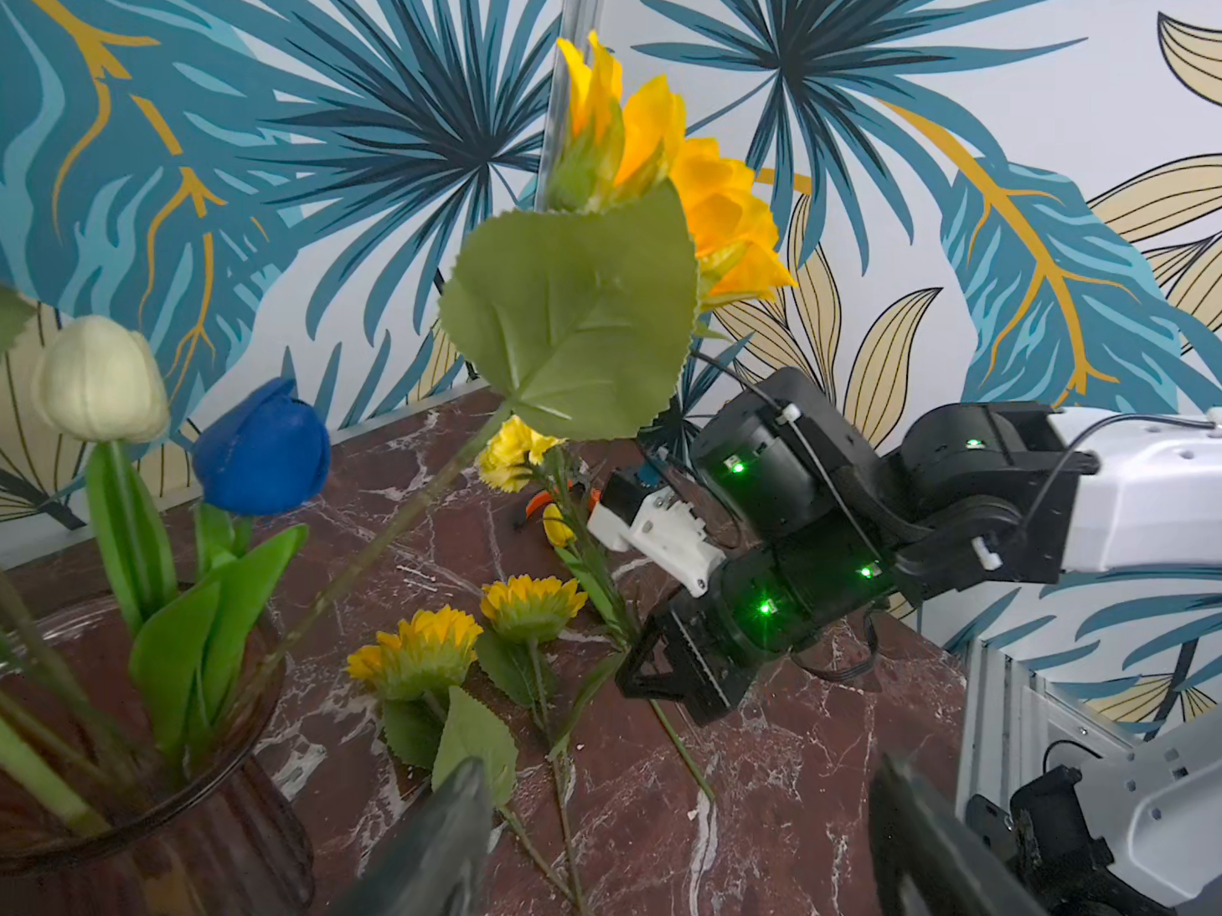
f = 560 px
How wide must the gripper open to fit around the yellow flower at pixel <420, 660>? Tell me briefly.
I'd say 5.5 cm.

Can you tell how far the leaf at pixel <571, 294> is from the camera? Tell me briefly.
Somewhere near 15.0 cm.

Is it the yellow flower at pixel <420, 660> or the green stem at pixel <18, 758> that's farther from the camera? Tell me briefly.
It's the yellow flower.

